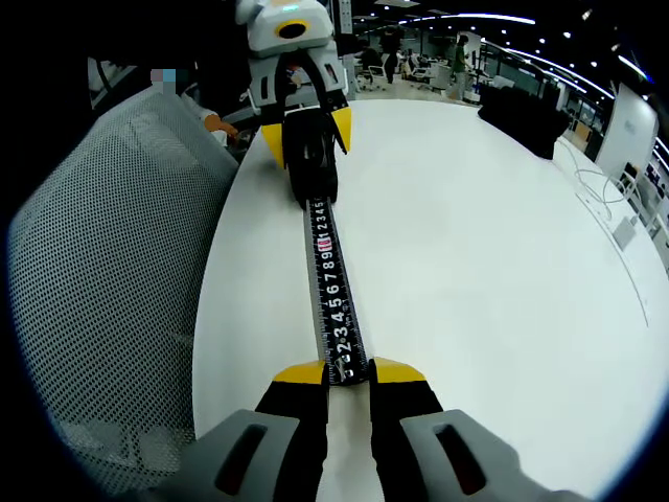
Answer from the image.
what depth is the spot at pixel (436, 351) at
Maybe 128 mm.

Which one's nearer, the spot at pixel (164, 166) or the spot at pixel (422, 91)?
It looks like the spot at pixel (164, 166) is nearer.

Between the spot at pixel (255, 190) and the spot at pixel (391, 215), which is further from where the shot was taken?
The spot at pixel (255, 190) is the farther one.

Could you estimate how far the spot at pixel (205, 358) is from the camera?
Estimated at 130 mm.

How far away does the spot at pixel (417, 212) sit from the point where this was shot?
Its depth is about 204 mm.

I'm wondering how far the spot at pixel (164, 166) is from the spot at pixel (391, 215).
Around 262 mm.

